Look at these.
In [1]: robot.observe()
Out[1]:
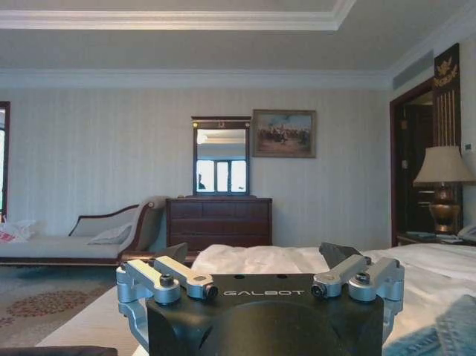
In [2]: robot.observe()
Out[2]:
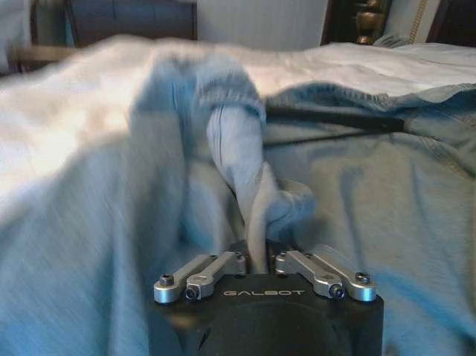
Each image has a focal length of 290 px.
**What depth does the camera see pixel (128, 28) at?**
2.77 meters

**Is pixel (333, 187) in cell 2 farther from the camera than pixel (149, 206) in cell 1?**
no

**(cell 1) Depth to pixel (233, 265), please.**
1.28 meters

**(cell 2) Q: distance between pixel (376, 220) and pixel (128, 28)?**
3.12 meters

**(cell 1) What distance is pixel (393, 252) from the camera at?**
1.64 meters

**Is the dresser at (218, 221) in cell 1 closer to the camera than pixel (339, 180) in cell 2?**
no

